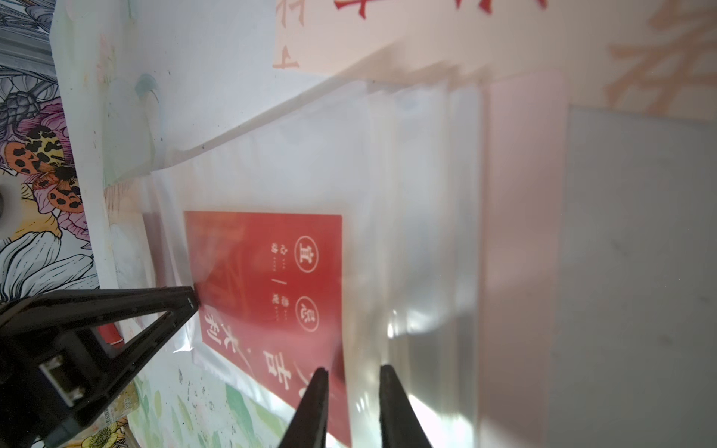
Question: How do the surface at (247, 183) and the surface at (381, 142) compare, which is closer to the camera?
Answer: The surface at (381, 142)

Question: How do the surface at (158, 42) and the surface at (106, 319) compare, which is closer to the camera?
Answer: The surface at (106, 319)

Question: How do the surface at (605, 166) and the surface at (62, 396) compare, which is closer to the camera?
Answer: The surface at (605, 166)

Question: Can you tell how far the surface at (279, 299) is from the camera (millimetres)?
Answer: Approximately 129 mm

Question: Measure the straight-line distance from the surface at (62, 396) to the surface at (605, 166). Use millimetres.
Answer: Approximately 249 mm

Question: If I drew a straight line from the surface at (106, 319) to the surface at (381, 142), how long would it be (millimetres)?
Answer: Approximately 186 mm

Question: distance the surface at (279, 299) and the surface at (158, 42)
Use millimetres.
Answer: Approximately 207 mm

